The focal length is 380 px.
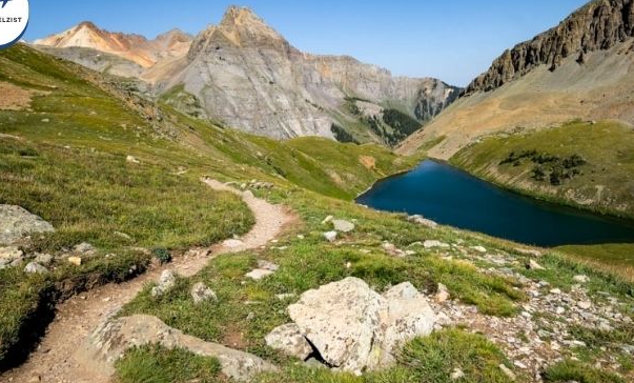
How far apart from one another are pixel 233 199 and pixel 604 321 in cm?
2433

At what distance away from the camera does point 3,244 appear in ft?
48.8

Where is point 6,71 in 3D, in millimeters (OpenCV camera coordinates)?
(-58030, -22550, 75532)

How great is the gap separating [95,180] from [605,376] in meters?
28.2

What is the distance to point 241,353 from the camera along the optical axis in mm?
10528

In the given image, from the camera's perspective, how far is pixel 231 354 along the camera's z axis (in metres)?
10.3

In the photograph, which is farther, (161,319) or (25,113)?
(25,113)

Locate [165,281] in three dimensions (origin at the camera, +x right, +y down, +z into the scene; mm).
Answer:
(-5523, 3311, 14369)

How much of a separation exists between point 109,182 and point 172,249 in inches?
449

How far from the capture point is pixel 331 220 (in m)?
25.7

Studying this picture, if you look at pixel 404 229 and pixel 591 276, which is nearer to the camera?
pixel 591 276

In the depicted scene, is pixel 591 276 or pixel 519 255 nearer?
pixel 591 276

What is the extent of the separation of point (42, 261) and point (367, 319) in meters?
11.5

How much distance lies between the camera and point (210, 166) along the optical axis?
53190 millimetres

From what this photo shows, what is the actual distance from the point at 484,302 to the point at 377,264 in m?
4.34

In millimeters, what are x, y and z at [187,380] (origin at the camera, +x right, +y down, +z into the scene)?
(-3157, 4646, 9570)

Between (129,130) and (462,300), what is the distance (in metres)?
60.6

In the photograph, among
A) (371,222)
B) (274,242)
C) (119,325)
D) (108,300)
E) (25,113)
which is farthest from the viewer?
(25,113)

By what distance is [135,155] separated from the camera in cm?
4593

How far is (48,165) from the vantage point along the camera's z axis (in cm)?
2647

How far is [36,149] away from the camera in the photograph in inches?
1159

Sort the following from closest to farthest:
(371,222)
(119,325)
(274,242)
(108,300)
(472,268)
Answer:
(119,325) → (108,300) → (472,268) → (274,242) → (371,222)

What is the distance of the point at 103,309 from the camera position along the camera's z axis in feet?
42.6
